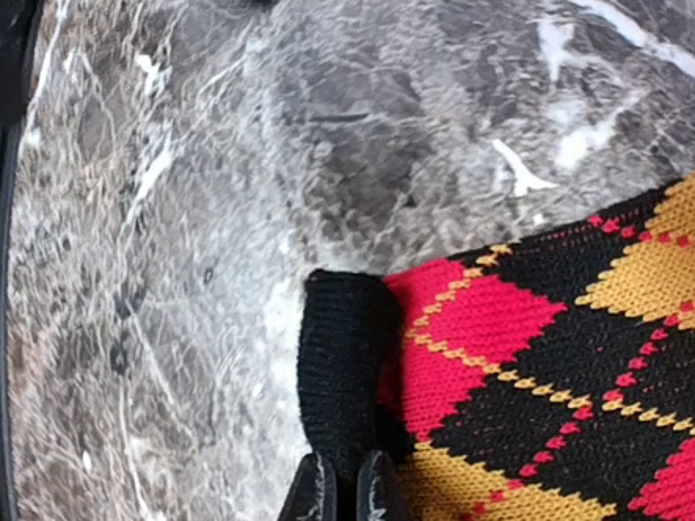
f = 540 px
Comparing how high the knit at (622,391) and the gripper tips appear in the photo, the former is higher.
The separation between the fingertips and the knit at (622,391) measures 5.3 cm.
